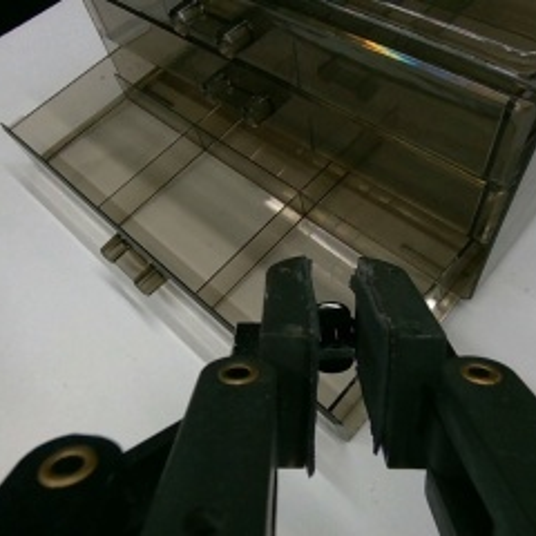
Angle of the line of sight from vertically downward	32°
